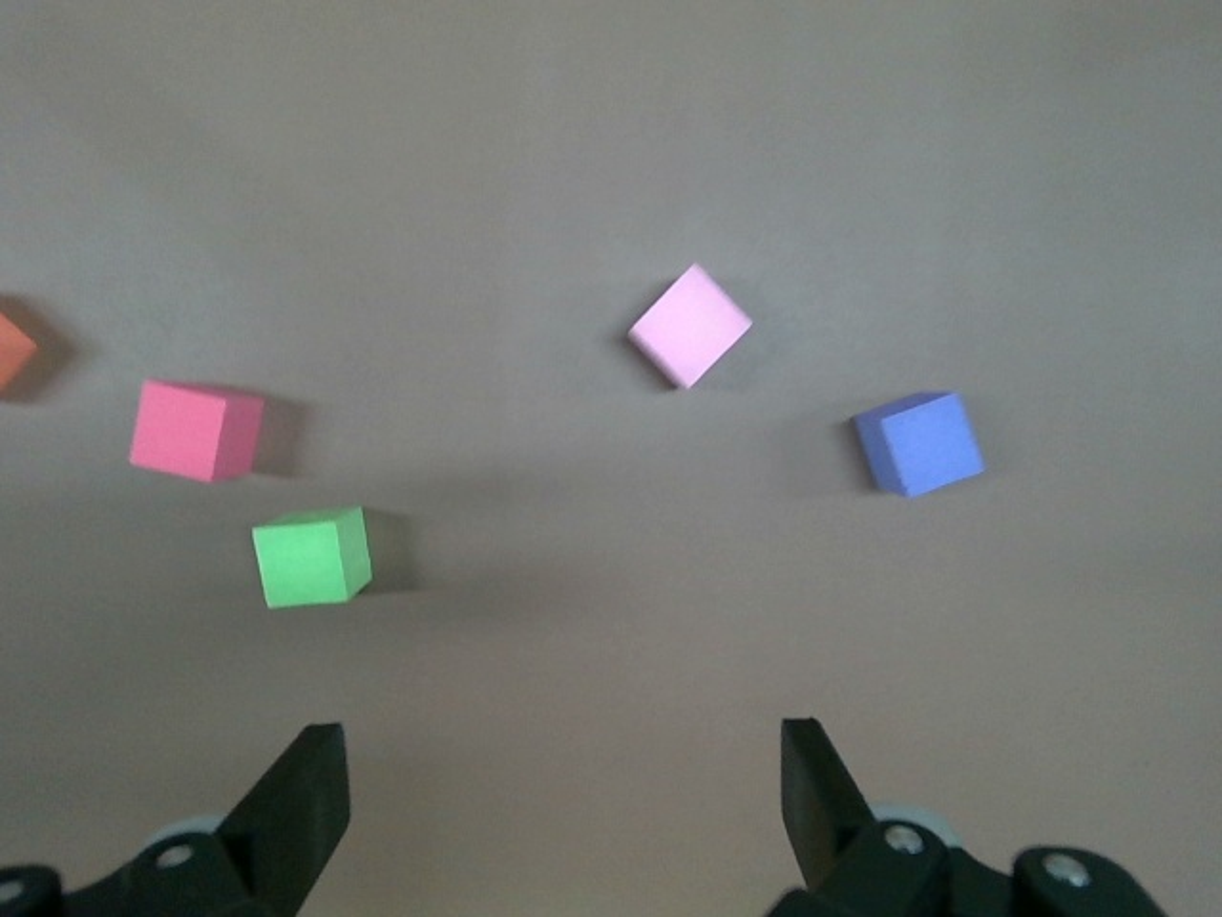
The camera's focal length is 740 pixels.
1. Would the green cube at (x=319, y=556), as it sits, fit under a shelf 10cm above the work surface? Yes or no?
yes
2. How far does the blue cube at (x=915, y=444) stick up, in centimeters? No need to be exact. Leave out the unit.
6
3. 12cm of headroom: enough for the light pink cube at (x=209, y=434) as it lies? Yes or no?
yes
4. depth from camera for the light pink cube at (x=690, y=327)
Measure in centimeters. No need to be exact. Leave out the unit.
52
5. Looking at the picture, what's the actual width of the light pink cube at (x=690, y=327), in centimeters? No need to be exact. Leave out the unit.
7
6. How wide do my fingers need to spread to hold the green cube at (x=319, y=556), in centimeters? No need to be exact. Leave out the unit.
7
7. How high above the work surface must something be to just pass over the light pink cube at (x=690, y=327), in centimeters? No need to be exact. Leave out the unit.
5
